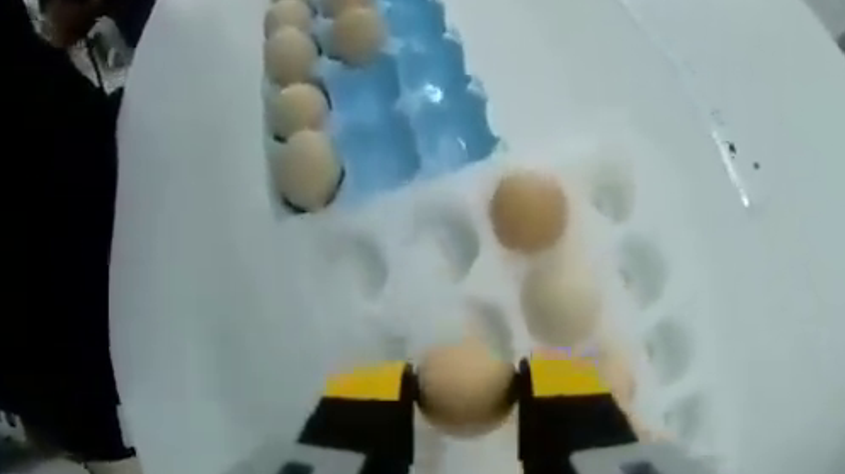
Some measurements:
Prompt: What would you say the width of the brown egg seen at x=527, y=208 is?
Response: 0.040 metres.

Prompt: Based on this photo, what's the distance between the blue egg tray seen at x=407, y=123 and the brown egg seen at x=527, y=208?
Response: 0.087 metres.

